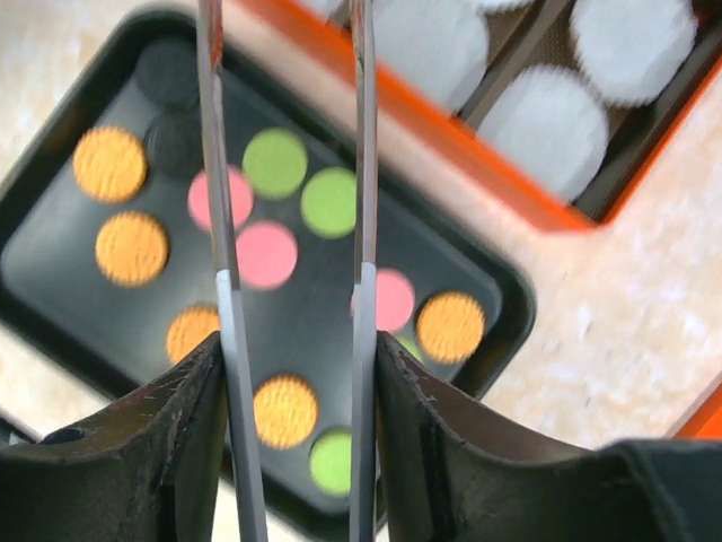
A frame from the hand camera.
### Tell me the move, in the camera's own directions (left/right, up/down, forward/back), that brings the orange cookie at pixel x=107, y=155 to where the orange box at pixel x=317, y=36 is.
Right 141 millimetres, up 69 millimetres, back 23 millimetres.

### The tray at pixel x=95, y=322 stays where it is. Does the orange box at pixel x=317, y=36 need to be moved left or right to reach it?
Left.

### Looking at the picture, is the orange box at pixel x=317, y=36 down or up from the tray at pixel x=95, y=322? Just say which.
Up.

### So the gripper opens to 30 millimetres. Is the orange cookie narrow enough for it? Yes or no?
No.

